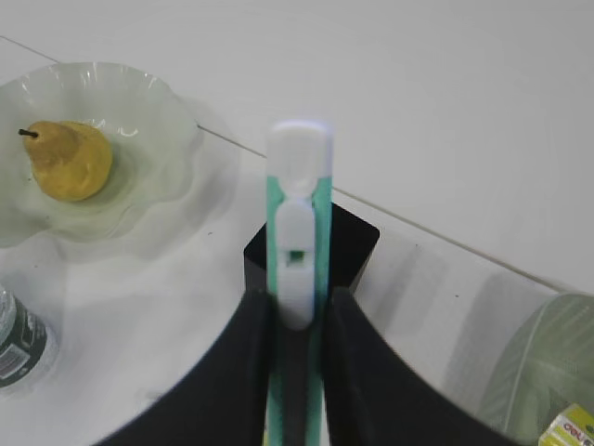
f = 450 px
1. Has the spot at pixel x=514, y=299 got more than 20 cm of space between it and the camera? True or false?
True.
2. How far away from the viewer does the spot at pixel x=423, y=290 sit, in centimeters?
41.2 cm.
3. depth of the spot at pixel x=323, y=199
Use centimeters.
10.1 cm.
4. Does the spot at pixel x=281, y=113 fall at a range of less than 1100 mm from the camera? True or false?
True.
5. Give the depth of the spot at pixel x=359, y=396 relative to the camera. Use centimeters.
7.1 cm.
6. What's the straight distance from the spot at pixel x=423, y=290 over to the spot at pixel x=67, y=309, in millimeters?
310 mm.
